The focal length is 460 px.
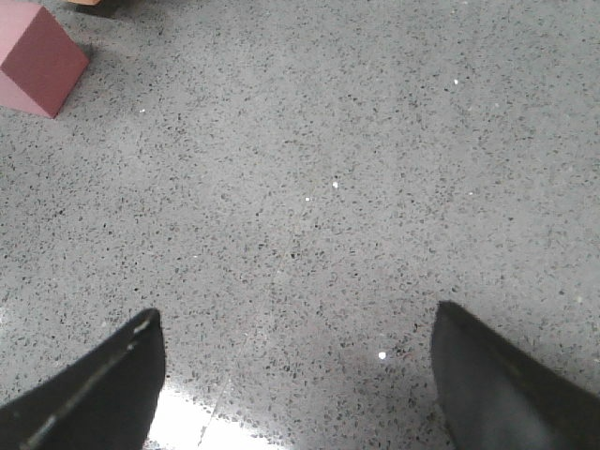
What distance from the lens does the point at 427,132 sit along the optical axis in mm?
308

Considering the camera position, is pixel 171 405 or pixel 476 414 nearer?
pixel 476 414

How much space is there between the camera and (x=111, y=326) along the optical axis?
0.290 m

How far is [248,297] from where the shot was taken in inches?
11.13

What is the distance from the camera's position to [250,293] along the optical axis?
0.283 m

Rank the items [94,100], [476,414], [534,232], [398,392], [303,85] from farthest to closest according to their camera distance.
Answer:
1. [94,100]
2. [303,85]
3. [534,232]
4. [398,392]
5. [476,414]

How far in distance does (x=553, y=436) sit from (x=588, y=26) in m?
0.343

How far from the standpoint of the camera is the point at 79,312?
0.297 meters

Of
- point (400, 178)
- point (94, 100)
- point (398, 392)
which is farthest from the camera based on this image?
point (94, 100)

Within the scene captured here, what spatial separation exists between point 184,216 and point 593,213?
25.2 centimetres

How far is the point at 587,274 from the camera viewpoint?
0.256m

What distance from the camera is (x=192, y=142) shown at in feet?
1.106

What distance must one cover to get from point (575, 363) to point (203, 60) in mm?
321

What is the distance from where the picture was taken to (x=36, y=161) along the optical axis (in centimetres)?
35.4

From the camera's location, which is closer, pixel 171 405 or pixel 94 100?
pixel 171 405

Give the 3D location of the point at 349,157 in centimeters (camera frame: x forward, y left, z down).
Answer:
(31.0, -3.5, -3.8)

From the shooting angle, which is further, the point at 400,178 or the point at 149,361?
the point at 400,178

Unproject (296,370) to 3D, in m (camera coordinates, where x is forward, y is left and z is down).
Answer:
(0.261, 0.000, 0.088)

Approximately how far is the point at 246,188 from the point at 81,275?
0.123 m

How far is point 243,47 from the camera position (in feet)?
1.204

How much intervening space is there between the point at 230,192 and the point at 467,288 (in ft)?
0.530

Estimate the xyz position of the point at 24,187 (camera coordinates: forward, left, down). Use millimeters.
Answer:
(346, 202, -19)

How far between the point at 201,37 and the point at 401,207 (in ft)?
0.722
